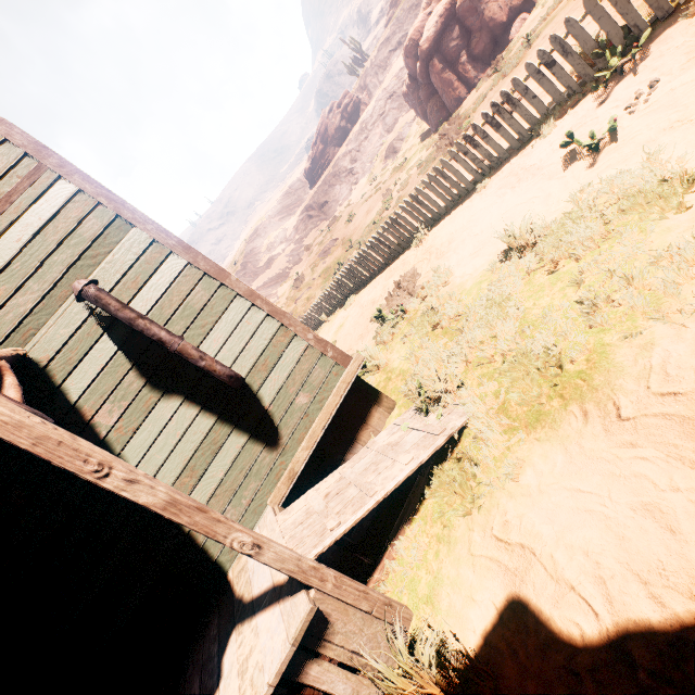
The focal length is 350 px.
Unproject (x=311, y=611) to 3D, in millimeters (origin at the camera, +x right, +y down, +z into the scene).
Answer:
(-241, 1752, 2303)

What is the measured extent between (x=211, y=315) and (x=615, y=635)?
165 inches

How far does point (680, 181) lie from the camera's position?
2.91 m

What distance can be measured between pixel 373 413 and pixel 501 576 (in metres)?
2.67

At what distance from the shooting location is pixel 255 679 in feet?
7.57

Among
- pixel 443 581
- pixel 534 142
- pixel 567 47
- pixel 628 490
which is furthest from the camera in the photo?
pixel 534 142

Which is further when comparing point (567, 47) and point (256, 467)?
point (567, 47)

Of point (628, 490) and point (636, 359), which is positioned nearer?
point (628, 490)

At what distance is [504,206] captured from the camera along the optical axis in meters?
5.86

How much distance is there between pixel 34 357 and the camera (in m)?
3.49

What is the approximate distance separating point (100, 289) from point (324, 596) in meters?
3.38

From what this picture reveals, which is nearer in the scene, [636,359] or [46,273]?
[636,359]

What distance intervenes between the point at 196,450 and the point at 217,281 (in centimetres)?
196

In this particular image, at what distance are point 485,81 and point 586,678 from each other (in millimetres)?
21175

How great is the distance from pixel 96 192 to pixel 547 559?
5225 millimetres

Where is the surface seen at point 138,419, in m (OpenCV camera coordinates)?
(-2.26, 0.78, 3.76)

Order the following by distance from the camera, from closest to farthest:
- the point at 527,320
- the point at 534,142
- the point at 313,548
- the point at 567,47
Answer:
the point at 313,548 < the point at 527,320 < the point at 567,47 < the point at 534,142

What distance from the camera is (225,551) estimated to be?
3.95 meters

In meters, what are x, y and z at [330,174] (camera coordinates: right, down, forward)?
(-2.18, -22.46, 45.06)

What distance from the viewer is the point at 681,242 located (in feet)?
8.18

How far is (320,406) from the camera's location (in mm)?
4461

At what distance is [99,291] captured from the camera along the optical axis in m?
3.39

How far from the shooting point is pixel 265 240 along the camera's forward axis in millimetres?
53500
